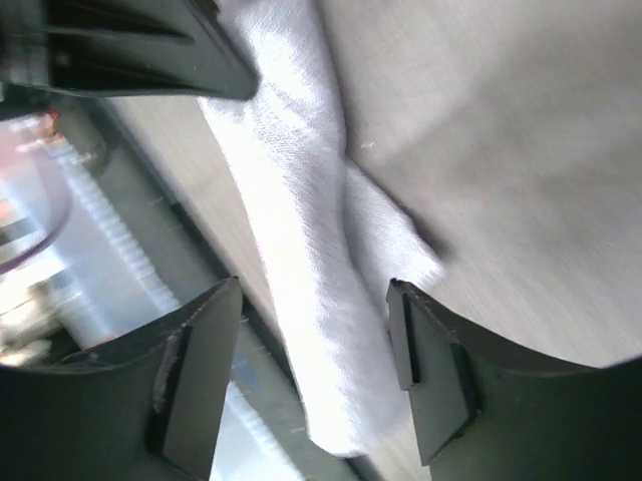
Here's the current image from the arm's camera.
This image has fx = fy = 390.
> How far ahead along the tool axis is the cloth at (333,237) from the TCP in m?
About 0.045 m
